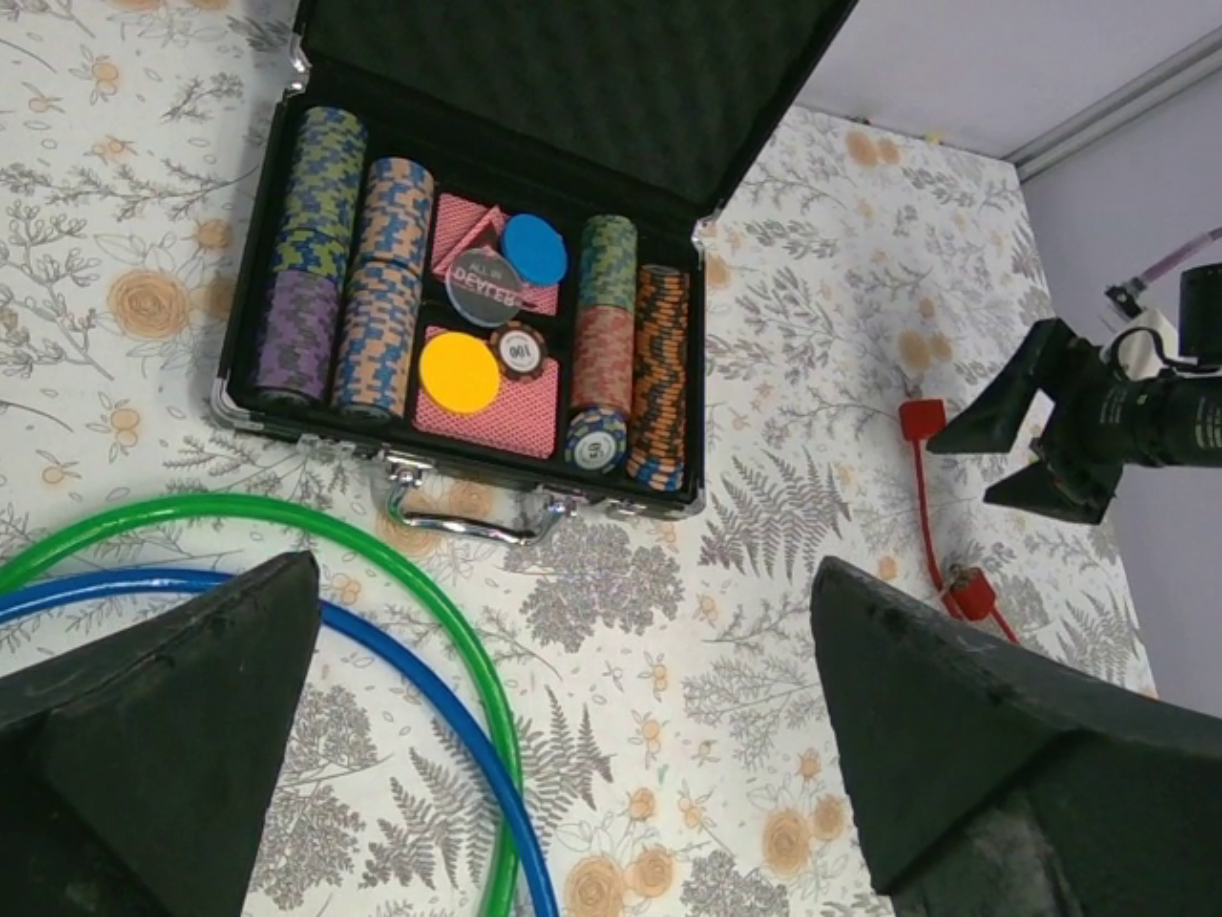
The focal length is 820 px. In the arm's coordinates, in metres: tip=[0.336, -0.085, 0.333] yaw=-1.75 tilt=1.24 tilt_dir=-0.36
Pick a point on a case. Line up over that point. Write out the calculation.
Case: pixel (520, 474)
Going straight down, the gripper lands at: (268, 679)
Gap right in the image ≈ 0.119 m
Gap up in the image ≈ 0.117 m
Image right, in the arm's axes = (cos(yaw), sin(yaw)) = (cos(-1.75), sin(-1.75)) = (-0.178, -0.984)
Image up, in the arm's axes = (-sin(yaw), cos(yaw)) = (0.984, -0.178)
Move = gap right · image right + gap up · image up = 0.119 · (-0.178, -0.984) + 0.117 · (0.984, -0.178) = (0.094, -0.138) m
New position = tip + move = (0.336, -0.085) + (0.094, -0.138) = (0.430, -0.223) m
Distance to move = √(0.094² + (-0.138)²) = 0.167 m
Already lined up (within 0.02 m)? 0.167 ≥ 0.02, so no
